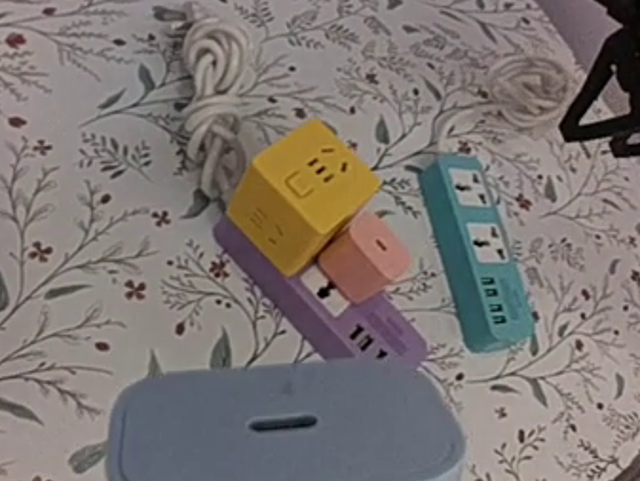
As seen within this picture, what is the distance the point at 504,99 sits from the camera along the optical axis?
0.649m

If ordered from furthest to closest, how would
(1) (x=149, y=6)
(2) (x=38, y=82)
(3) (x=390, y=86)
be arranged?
(3) (x=390, y=86) → (1) (x=149, y=6) → (2) (x=38, y=82)

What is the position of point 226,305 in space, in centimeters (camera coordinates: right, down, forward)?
(-5.9, 4.1, 40.6)

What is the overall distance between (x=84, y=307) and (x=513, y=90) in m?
0.501

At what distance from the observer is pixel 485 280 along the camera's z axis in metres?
0.475

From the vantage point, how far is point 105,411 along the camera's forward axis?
1.118 ft

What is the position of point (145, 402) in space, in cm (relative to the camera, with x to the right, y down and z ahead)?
(-2.2, 2.0, 7.8)

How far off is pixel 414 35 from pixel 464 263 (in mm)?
272

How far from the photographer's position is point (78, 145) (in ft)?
1.337

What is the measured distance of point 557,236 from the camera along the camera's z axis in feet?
1.928

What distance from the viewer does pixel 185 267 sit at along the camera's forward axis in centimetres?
40.5

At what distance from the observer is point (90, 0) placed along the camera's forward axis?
0.467 meters

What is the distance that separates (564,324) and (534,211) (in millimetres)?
112

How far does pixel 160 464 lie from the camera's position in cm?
6.8

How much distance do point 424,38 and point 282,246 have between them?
0.355 metres

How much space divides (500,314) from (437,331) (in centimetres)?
4.8

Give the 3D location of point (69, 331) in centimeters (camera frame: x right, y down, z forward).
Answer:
(-14.4, 5.3, 35.1)

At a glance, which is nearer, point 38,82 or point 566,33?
point 38,82

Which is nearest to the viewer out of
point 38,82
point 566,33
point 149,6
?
point 38,82

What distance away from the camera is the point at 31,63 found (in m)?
0.418

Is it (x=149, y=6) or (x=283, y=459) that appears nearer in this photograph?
(x=283, y=459)

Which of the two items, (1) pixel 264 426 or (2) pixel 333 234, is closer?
(1) pixel 264 426
